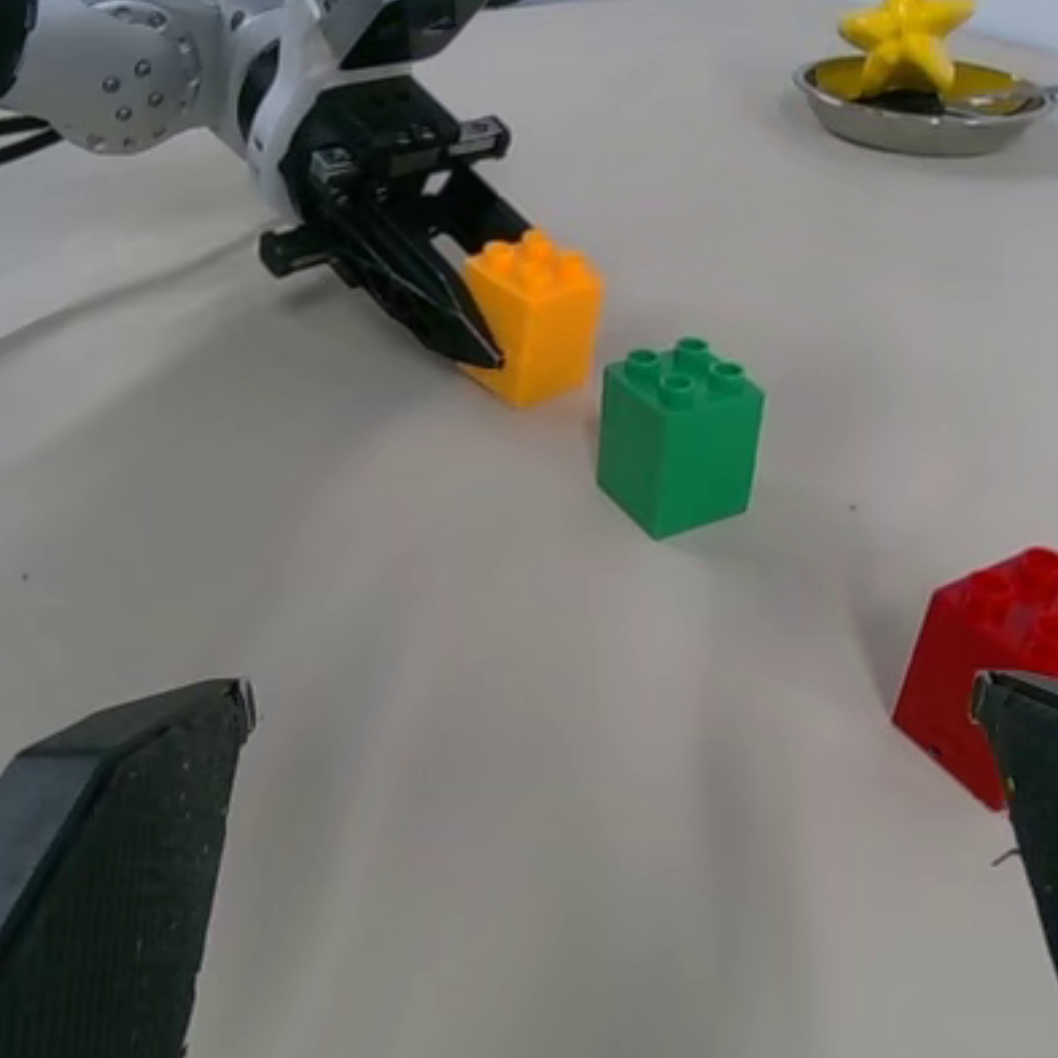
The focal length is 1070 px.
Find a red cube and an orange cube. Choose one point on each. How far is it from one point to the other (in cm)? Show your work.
Red cube: pixel (1018, 615), depth ≈ 21.8 cm
Orange cube: pixel (534, 289), depth ≈ 32.5 cm
Difference in the image plane ≈ 14.3 cm
Depth difference = 32.5 - 21.8 = 10.7 cm
Distance = √(difference in the image plane² + depth difference²) = √(14.3² + 10.7²) = 17.9 cm
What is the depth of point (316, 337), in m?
0.39
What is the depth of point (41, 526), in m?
0.30
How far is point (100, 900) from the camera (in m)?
0.07
